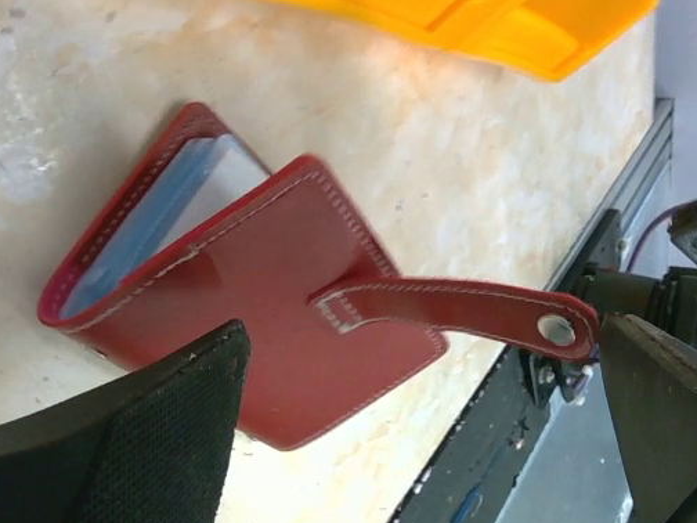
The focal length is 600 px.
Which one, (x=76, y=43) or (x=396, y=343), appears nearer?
(x=76, y=43)

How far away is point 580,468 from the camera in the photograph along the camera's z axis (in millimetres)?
585

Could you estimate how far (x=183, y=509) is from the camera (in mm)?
111

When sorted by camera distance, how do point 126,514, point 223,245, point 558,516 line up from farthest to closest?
point 558,516
point 223,245
point 126,514

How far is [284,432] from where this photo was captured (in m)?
0.216

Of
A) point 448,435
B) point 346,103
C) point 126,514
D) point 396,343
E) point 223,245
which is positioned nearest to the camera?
point 126,514

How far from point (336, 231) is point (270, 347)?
45 mm

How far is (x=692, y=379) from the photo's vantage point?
0.097 meters

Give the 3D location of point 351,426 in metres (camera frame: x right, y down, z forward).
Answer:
(0.003, 0.077, 0.281)

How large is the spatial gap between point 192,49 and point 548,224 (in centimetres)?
30.6

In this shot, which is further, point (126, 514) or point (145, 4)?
point (145, 4)

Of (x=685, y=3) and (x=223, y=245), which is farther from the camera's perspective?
(x=685, y=3)

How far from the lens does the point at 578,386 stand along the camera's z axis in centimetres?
52.4

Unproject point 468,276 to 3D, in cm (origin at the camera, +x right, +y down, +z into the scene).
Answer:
(7.0, 0.8, 34.1)

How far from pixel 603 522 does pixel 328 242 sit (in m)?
0.715

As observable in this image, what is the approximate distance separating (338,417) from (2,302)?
0.366 ft

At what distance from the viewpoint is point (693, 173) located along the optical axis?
2.190 ft

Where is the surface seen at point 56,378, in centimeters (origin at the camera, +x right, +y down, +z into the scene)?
(-7.7, 3.1, 17.2)

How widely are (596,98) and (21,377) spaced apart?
0.431 metres

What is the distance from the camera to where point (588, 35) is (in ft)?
0.955

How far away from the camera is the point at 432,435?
1.123 feet

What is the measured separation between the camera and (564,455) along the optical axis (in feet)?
1.763

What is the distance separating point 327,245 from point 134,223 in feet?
0.174
